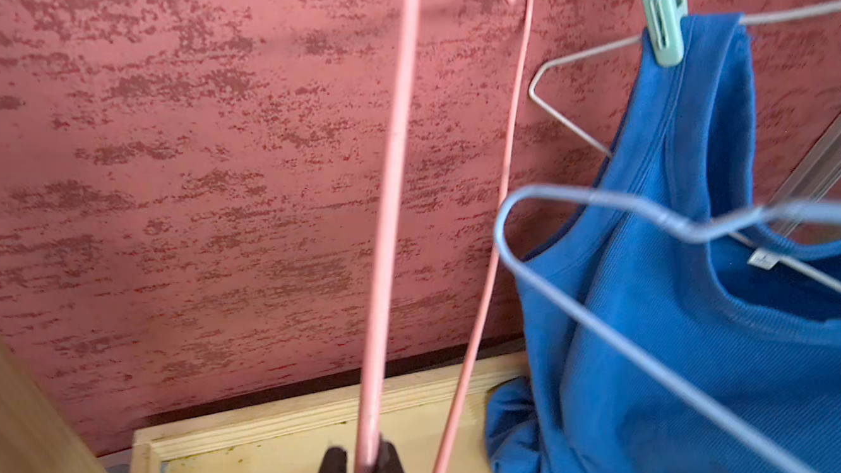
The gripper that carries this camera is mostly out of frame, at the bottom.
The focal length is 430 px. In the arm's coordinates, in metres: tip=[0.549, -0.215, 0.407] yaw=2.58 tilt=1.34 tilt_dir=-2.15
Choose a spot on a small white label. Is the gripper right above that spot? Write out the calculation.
Small white label: pixel (762, 257)
Where the gripper would land: (360, 465)
Offset right in the picture ≈ 0.244 m
Offset up in the picture ≈ 0.140 m
Picture right, in the arm's axes = (cos(yaw), sin(yaw)) = (cos(2.58), sin(2.58)) = (-0.846, 0.533)
Picture up, in the arm's axes = (-sin(yaw), cos(yaw)) = (-0.533, -0.846)
Move = offset right × picture right + offset up × picture up = 0.244 × (-0.846, 0.533) + 0.140 × (-0.533, -0.846) = (-0.281, 0.012) m
New position = tip + move = (0.549, -0.215) + (-0.281, 0.012) = (0.268, -0.203) m
Distance to move = √((-0.281)² + 0.012²) = 0.281 m
Lined up (within 0.02 m)? 0.281 ≥ 0.02, so no
